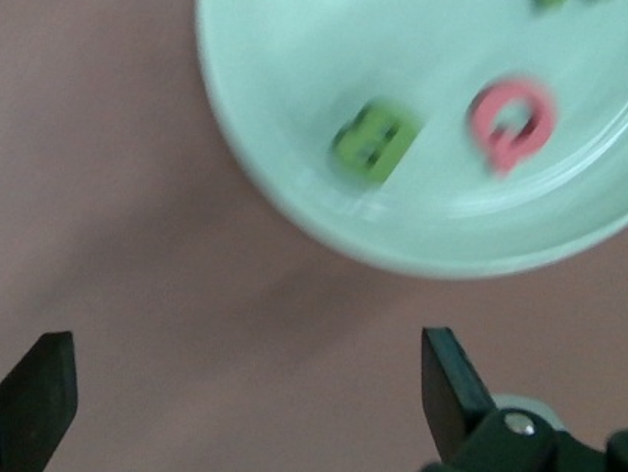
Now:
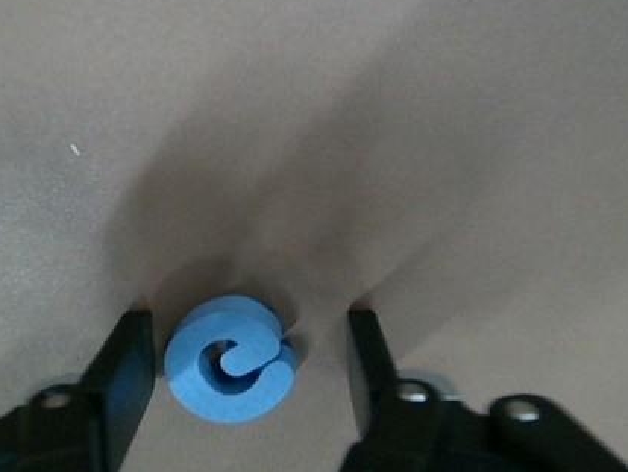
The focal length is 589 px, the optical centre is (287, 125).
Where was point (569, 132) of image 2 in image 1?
[120, 420]
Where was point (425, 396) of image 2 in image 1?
on the gripper
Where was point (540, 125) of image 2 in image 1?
[105, 414]
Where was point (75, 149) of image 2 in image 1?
out of view
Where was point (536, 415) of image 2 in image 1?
on the gripper
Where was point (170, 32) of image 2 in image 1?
out of view
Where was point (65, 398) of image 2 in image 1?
on the gripper
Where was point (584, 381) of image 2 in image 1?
out of view
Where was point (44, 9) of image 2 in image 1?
out of view
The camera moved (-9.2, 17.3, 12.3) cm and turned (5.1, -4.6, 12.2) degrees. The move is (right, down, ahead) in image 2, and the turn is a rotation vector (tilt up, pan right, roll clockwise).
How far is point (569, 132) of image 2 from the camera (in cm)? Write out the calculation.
Match in image 1: (120, 420)
Lens distortion: small
With the camera's turn undone = (120, 420) rotated by (-5.1, 4.6, -12.2) degrees = (236, 509)
Shift in y = 509 - 132 = 377 px
Pixels from centre = 509 - 125 = 384 px
Depth = (focal length · move down - pixels from centre · move ahead) / shift = (589 · 17.3 - 384 · 12.3) / 377 = (10189.7 - 4723.2) / 377 = 5466.5 / 377 = 14.5 cm
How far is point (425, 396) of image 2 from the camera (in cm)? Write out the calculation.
Match in image 1: it moves with the camera, so can't triangulate
Depth by eye ≈ 11.1 cm
